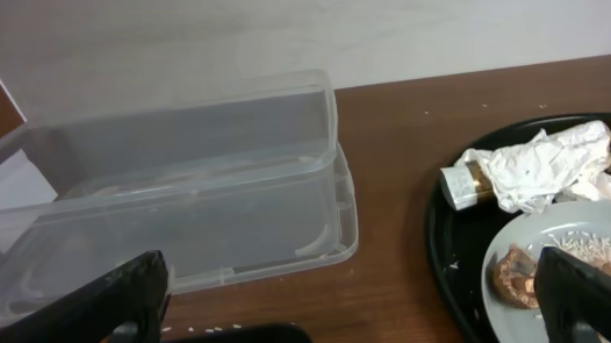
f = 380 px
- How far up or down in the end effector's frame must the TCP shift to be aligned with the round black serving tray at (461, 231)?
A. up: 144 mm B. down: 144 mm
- B
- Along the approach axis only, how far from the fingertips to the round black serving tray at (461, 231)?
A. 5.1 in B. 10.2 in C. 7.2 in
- C
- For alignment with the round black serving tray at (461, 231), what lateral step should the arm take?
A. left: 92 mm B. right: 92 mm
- B
